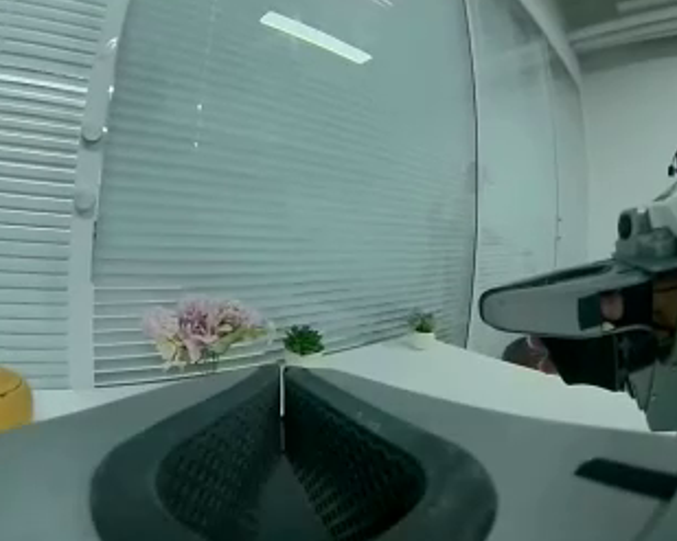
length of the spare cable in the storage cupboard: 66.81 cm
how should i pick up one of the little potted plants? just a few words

gently, by the pot

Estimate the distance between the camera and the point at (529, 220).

56.5 in

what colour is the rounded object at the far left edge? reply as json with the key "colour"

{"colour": "yellow"}

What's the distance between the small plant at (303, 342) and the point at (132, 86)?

19.8 in

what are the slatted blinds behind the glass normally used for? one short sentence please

they're used to block light and give privacy.

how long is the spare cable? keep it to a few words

66.81 cm

